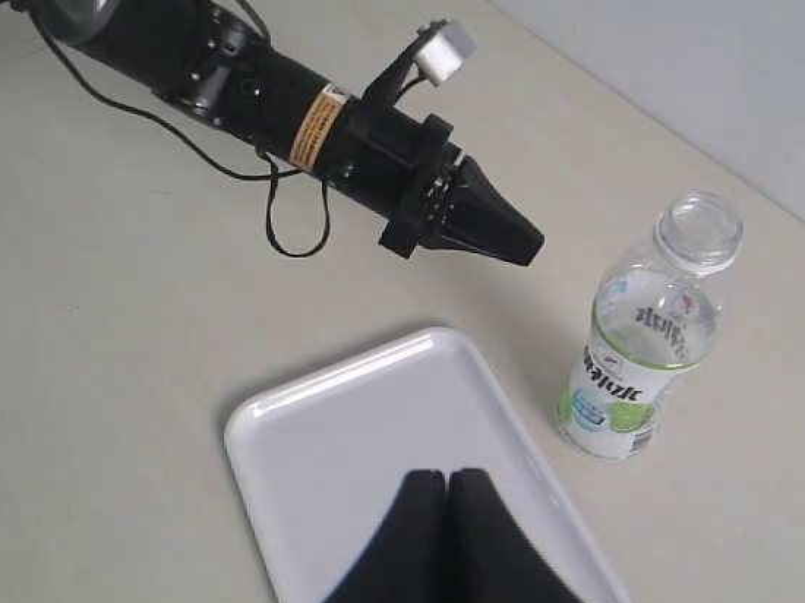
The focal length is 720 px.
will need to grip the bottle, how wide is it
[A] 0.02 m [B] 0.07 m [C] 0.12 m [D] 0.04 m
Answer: [B] 0.07 m
